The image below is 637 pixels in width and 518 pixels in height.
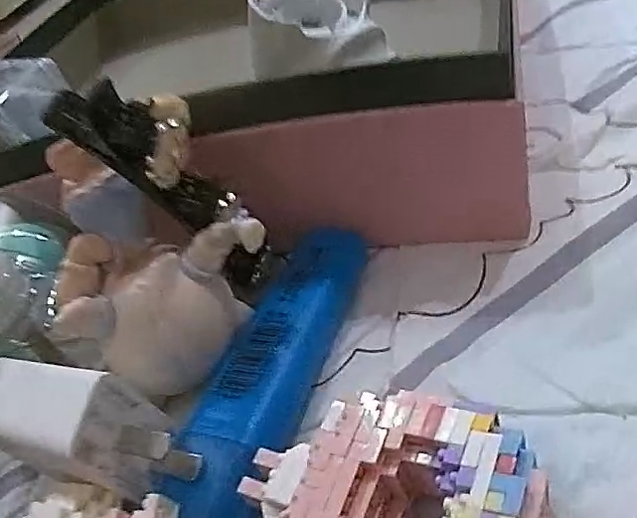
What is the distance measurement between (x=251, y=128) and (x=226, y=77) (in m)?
0.159

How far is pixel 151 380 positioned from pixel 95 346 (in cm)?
1.7

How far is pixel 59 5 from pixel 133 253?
1188mm

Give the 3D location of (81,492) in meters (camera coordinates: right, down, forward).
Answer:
(-0.059, 0.051, 0.130)

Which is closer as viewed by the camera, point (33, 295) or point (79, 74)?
point (33, 295)

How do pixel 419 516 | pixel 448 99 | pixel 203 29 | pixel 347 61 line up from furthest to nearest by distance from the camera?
pixel 203 29 → pixel 347 61 → pixel 448 99 → pixel 419 516

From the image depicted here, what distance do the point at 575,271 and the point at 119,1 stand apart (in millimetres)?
370

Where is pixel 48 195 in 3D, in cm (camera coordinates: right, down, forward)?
(-9.5, -2.4, 19.8)

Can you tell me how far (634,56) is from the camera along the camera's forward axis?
9.30 inches

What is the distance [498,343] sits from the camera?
0.149 metres

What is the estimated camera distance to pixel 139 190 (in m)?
0.155

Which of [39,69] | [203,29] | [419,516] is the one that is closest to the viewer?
[419,516]

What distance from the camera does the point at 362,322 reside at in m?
0.168

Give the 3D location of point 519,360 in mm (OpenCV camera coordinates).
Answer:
(49, 25, 143)

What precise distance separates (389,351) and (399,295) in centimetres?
1.9

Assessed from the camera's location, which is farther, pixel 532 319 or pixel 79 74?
pixel 79 74

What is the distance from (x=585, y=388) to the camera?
0.431 ft

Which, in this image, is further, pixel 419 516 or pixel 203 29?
pixel 203 29

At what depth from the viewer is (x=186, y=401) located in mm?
166

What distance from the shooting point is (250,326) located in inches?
6.49

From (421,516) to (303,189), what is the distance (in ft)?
0.322

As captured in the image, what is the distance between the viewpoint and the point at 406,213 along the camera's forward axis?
17.7 cm

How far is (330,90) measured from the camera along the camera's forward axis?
0.157 meters
